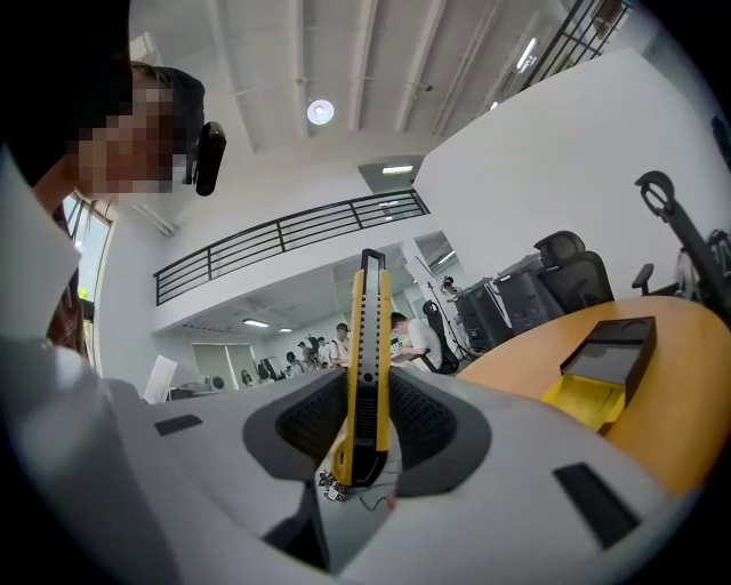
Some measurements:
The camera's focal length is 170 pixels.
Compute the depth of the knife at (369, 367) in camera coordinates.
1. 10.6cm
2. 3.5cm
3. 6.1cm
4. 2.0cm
1
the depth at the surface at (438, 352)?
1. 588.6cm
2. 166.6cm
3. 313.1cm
2
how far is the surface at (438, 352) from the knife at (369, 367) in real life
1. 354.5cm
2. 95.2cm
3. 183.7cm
3
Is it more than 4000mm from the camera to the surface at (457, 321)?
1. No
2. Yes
1
